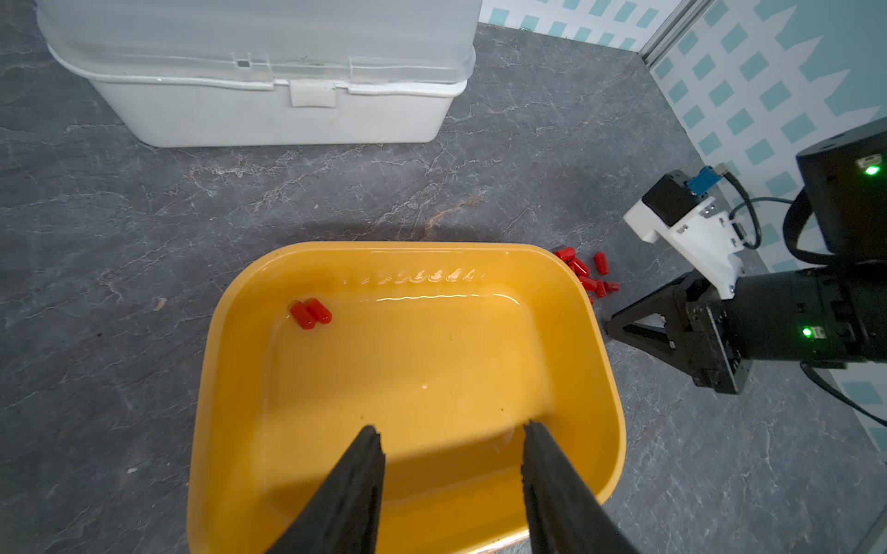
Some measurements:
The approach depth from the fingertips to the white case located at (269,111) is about 195 millimeters.
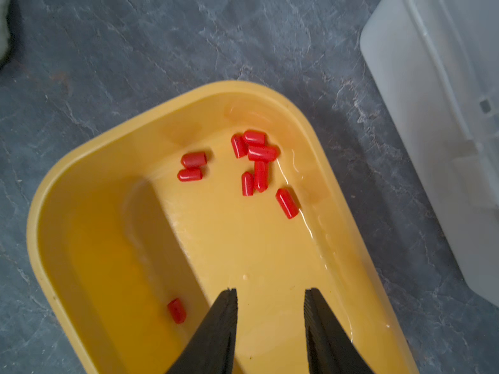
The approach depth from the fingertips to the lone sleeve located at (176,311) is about 49 millimeters.
